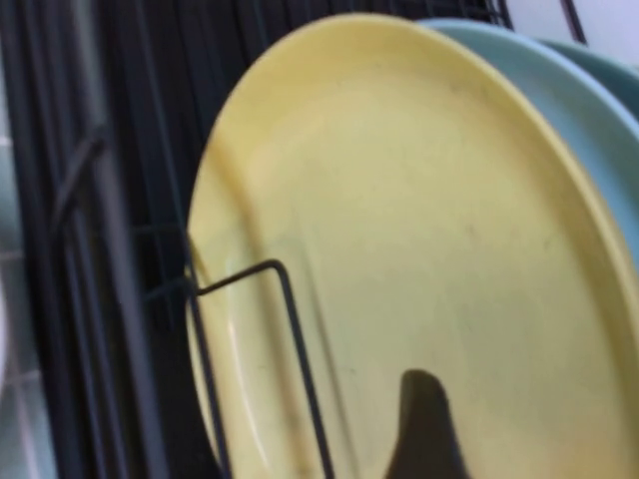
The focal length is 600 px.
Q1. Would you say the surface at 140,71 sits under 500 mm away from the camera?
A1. Yep

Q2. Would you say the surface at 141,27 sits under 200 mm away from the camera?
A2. Nope

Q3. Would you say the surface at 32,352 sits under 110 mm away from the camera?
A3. Nope

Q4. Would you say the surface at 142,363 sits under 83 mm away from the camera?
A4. Nope

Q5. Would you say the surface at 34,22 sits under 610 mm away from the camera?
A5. Yep

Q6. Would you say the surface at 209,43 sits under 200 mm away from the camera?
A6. Nope

